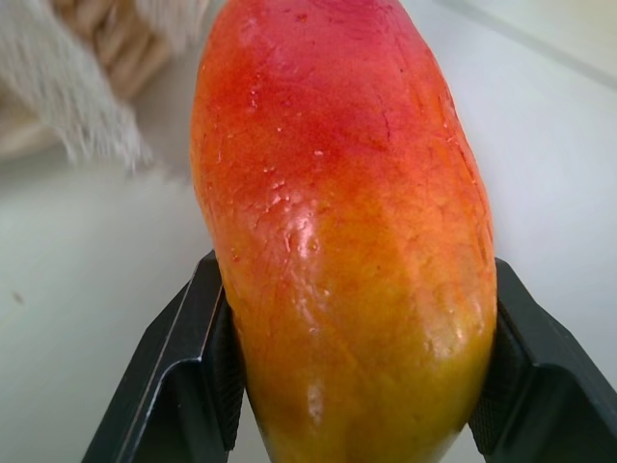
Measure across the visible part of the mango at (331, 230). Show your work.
Actual size ≈ 4.8 cm
Edges: (217, 260), (485, 190)
Size in pixels = √((485 − 217)² + (260 − 190)²) = 277 px
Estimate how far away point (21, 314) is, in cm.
10.3
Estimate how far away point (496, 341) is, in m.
0.063
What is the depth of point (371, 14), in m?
0.064
